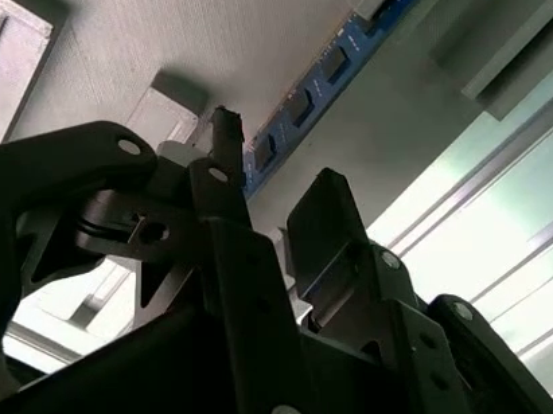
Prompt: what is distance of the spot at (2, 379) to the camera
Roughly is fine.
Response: 6 centimeters

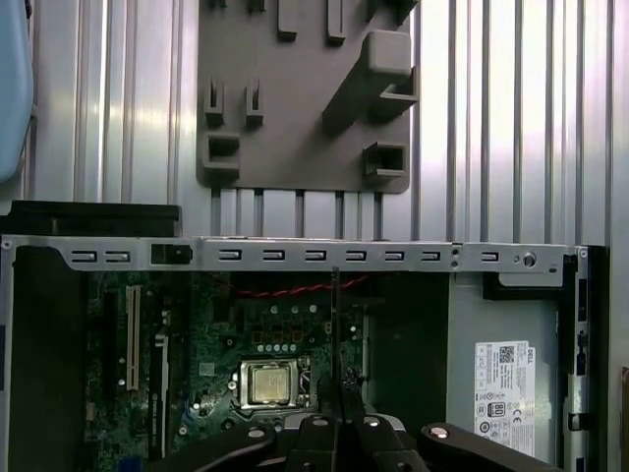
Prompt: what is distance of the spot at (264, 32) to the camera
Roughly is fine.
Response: 36 centimeters

